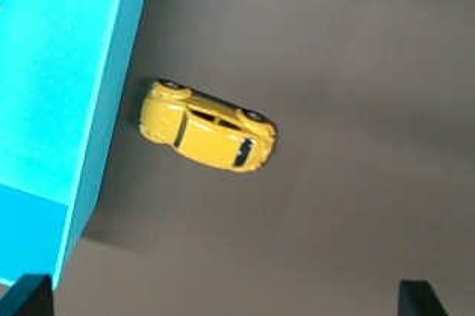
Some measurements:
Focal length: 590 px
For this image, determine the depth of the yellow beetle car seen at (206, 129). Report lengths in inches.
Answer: Maybe 17.3 inches.
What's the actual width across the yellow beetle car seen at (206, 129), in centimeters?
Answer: Looks like 5.1 centimeters.
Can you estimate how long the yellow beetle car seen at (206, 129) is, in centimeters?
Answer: Approximately 10.5 centimeters.
